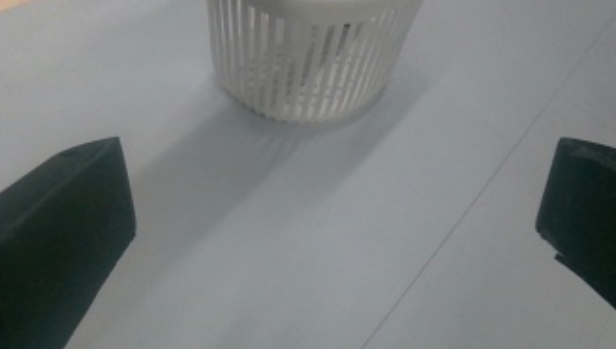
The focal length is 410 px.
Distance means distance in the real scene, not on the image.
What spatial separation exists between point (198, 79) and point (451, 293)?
7.72 inches

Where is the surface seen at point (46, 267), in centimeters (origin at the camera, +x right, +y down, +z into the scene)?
(-3.9, 1.4, 6.1)

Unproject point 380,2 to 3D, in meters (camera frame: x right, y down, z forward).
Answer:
(0.031, -0.074, 0.178)

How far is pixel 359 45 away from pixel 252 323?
0.466ft

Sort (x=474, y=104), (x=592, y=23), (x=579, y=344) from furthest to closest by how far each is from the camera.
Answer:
1. (x=592, y=23)
2. (x=474, y=104)
3. (x=579, y=344)

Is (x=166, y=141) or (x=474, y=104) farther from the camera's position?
(x=474, y=104)

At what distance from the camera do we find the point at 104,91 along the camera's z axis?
245 mm

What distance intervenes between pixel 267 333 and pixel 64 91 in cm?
18.2

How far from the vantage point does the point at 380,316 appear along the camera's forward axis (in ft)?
0.650

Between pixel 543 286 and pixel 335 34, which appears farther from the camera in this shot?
pixel 543 286

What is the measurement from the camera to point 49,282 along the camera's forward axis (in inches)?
2.42

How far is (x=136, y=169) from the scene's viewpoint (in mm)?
220

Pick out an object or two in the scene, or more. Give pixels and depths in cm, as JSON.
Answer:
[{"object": "basket", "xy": [316, 44], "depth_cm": 18.9}]

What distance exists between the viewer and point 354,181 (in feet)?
0.782

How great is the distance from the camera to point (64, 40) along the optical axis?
0.854 ft

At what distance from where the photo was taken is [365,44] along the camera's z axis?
201 mm

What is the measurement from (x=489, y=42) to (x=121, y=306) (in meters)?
0.320

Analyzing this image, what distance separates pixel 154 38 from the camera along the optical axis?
27.4 centimetres
